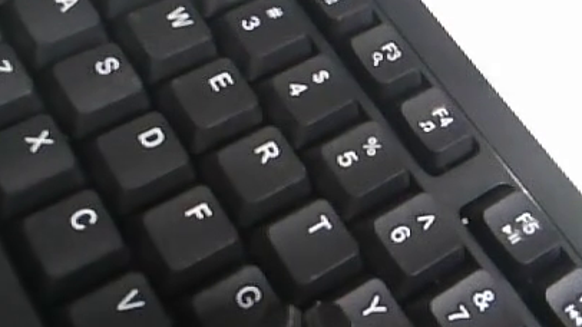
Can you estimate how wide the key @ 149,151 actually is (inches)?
Around 0.7 in.

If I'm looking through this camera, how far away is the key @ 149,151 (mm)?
Around 139 mm.

